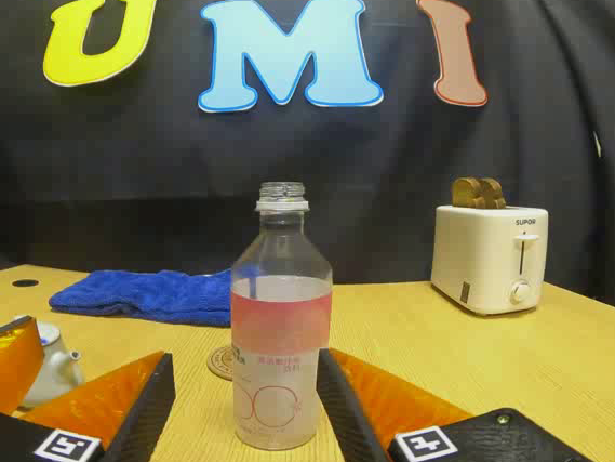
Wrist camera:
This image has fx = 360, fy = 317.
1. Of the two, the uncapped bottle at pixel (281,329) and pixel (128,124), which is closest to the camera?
the uncapped bottle at pixel (281,329)
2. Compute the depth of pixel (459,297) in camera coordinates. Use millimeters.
477 mm
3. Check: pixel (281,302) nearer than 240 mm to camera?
yes
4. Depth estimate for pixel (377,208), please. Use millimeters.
641 mm
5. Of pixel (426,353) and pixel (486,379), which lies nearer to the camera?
pixel (486,379)
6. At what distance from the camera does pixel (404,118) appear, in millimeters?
615 mm
